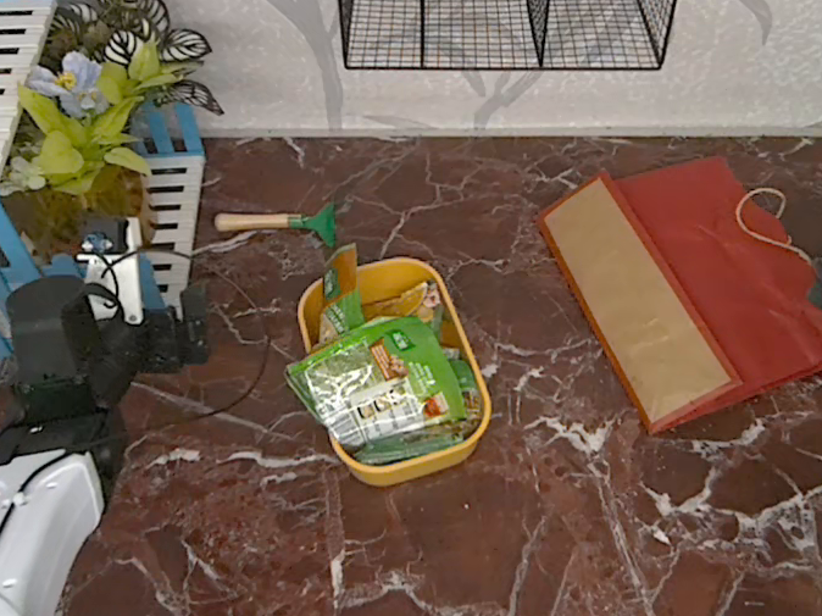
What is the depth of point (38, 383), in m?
0.65
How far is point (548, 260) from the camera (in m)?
1.10
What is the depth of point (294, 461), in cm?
93.6
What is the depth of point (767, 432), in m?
0.96
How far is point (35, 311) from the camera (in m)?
0.65
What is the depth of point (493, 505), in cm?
90.9
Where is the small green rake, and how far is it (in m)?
(326, 225), 1.161 m
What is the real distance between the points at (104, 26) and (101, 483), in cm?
51.9
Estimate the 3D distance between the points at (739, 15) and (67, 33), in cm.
80.9
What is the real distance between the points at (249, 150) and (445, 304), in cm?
40.8
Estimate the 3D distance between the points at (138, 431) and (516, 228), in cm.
50.1
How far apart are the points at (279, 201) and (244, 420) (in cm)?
31.4
